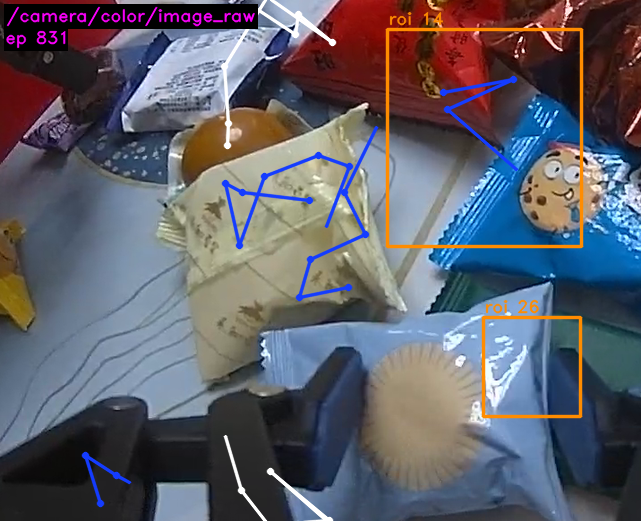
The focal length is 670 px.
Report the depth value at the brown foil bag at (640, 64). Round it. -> 17 cm.
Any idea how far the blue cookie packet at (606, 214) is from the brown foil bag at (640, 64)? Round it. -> 5 cm.
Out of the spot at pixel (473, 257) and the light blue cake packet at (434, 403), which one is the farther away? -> The spot at pixel (473, 257).
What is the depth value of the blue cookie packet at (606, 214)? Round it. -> 17 cm.
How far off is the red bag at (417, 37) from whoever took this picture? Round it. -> 21 cm.
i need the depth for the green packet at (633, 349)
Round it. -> 17 cm.
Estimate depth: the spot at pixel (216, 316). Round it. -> 20 cm.
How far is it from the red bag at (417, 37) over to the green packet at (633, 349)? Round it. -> 12 cm.
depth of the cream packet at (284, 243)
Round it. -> 19 cm.
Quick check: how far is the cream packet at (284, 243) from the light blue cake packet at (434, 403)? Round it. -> 8 cm.
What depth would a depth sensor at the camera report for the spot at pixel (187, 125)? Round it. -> 28 cm.
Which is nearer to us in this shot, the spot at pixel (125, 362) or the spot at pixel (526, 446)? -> The spot at pixel (526, 446).
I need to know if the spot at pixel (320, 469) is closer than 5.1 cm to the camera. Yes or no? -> No.
